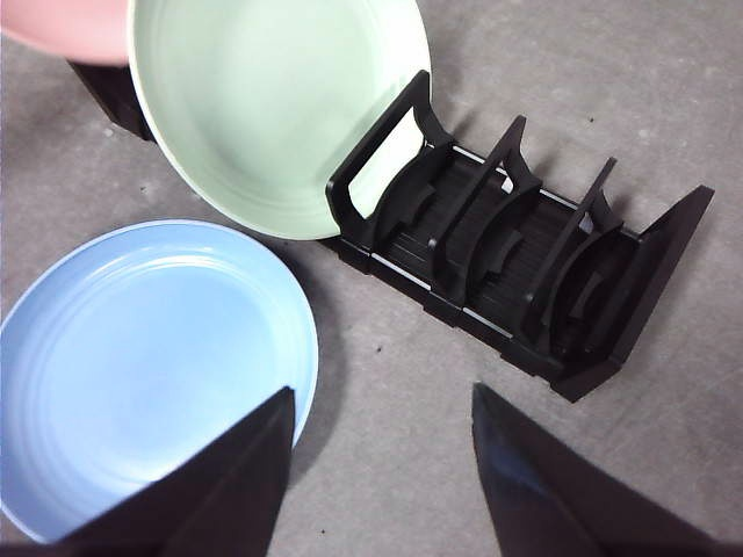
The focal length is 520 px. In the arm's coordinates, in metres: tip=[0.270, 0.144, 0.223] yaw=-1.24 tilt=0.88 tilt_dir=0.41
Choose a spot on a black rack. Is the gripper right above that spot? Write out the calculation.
Black rack: at (542, 275)
Going straight down, the gripper lands at: (410, 499)
Gap right in the picture ≈ 0.071 m
Gap up in the picture ≈ 0.096 m
Picture right, in the arm's axes = (cos(yaw), sin(yaw)) = (cos(-1.24), sin(-1.24)) = (0.325, -0.946)
Picture up, in the arm's axes = (-sin(yaw), cos(yaw)) = (0.946, 0.325)
Move = gap right * picture right + gap up * picture up = 0.071 * (0.325, -0.946) + 0.096 * (0.946, 0.325) = (0.114, -0.036) m
Target = tip + move = (0.270, 0.144) + (0.114, -0.036) = (0.384, 0.108) m
Distance to move = sqrt(0.114^2 + (-0.036)^2) = 0.120 m
Lined up (within 0.02 m)? 0.120 >= 0.02, so no
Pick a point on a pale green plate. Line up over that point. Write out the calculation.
Pale green plate: at (259, 92)
Going straight down, the gripper lands at: (410, 499)
Gap right in the picture ≈ -0.083 m
Gap up in the picture ≈ 0.216 m
Picture right, in the arm's axes = (cos(yaw), sin(yaw)) = (cos(-1.24), sin(-1.24)) = (0.325, -0.946)
Picture up, in the arm's axes = (-sin(yaw), cos(yaw)) = (0.946, 0.325)
Move = gap right * picture right + gap up * picture up = -0.083 * (0.325, -0.946) + 0.216 * (0.946, 0.325) = (0.177, 0.149) m
Target = tip + move = (0.270, 0.144) + (0.177, 0.149) = (0.447, 0.293) m
Distance to move = sqrt(0.177^2 + 0.149^2) = 0.231 m
Already lined up (within 0.02 m)? 0.231 >= 0.02, so no
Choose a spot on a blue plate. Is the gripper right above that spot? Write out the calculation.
Blue plate: at (168, 325)
Going straight down, the gripper lands at: (410, 499)
Gap right in the picture ≈ -0.154 m
Gap up in the picture ≈ 0.103 m
Picture right, in the arm's axes = (cos(yaw), sin(yaw)) = (cos(-1.24), sin(-1.24)) = (0.325, -0.946)
Picture up, in the arm's axes = (-sin(yaw), cos(yaw)) = (0.946, 0.325)
Move = gap right * picture right + gap up * picture up = -0.154 * (0.325, -0.946) + 0.103 * (0.946, 0.325) = (0.047, 0.179) m
Target = tip + move = (0.270, 0.144) + (0.047, 0.179) = (0.317, 0.323) m
Distance to move = sqrt(0.047^2 + 0.179^2) = 0.185 m
Lined up (within 0.02 m)? 0.185 >= 0.02, so no
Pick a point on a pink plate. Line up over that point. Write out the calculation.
Pink plate: at (76, 29)
Going straight down, the gripper lands at: (410, 499)
Gap right in the picture ≈ -0.207 m
Gap up in the picture ≈ 0.267 m
Picture right, in the arm's axes = (cos(yaw), sin(yaw)) = (cos(-1.24), sin(-1.24)) = (0.325, -0.946)
Picture up, in the arm's axes = (-sin(yaw), cos(yaw)) = (0.946, 0.325)
Move = gap right * picture right + gap up * picture up = -0.207 * (0.325, -0.946) + 0.267 * (0.946, 0.325) = (0.185, 0.283) m
Target = tip + move = (0.270, 0.144) + (0.185, 0.283) = (0.455, 0.427) m
Distance to move = sqrt(0.185^2 + 0.283^2) = 0.338 m
Already lined up (within 0.02 m)? 0.338 >= 0.02, so no
